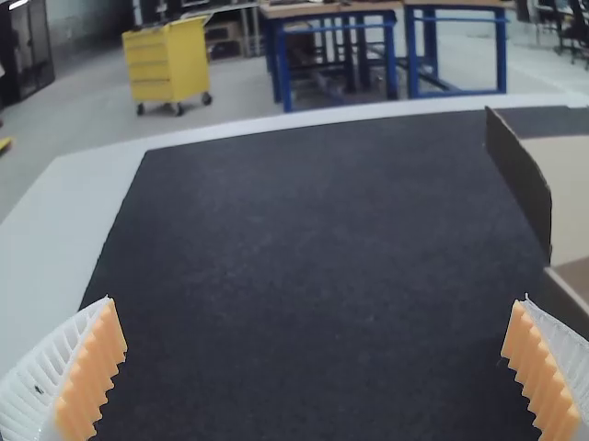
- Which one is deeper in the image, the spot at (424, 347) or the spot at (562, 130)?
- The spot at (562, 130).
- distance from camera to the spot at (65, 141), in cm? Roughly is fine.
- 464 cm.
- Let me know the depth of the spot at (312, 316). [cm] Roughly is fine.
- 44 cm.
- Camera-wise, the spot at (413, 260) or the spot at (485, 31), which is closer?
- The spot at (413, 260).
- Say the depth of the spot at (331, 260). [cm] Roughly is fine.
- 52 cm.
